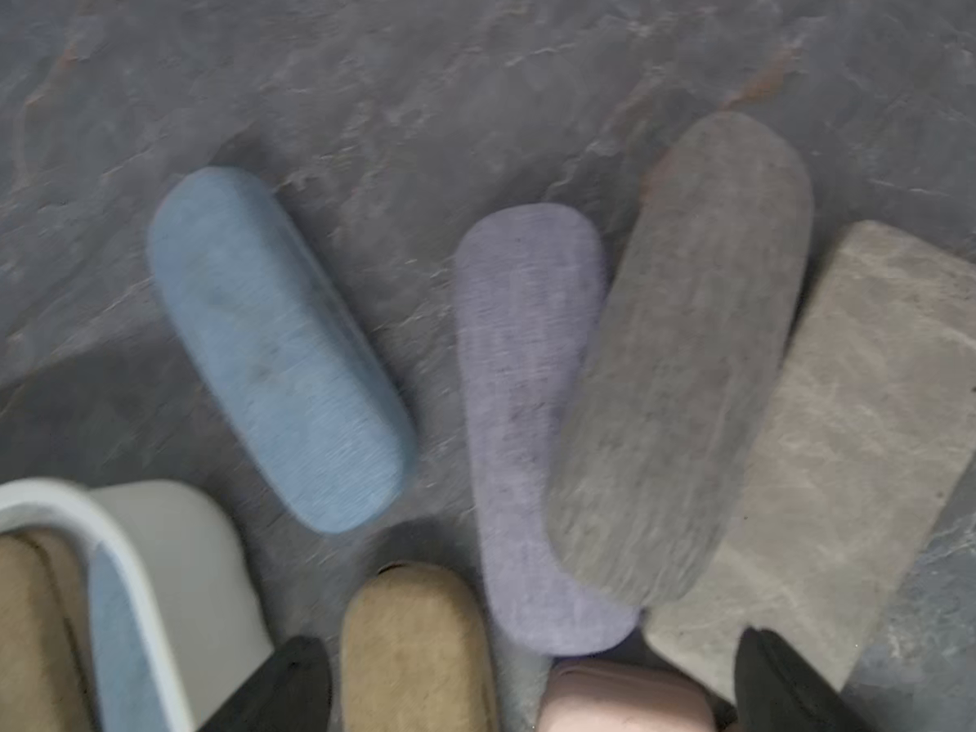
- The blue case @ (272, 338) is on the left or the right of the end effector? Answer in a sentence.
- To center on the blue case @ (272, 338), the arm must translate left.
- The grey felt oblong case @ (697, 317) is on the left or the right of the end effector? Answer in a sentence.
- To center on the grey felt oblong case @ (697, 317), the arm must translate right.
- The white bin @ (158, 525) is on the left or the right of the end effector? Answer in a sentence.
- To center on the white bin @ (158, 525), the arm must translate left.
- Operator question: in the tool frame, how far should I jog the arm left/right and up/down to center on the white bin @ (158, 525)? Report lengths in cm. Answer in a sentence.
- The alignment correction needed for the white bin @ (158, 525) in the gripper frame is 14.9 cm left and 6.6 cm down.
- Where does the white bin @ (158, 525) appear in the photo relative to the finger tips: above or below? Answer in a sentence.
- In the photo, the white bin @ (158, 525) is above the finger tips.
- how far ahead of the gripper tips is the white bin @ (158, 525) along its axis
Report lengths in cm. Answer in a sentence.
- Counting only the direction the gripper points, the white bin @ (158, 525) is ahead of the jaw tips by 10.0 cm.
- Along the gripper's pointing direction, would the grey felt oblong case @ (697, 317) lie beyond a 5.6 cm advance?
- yes
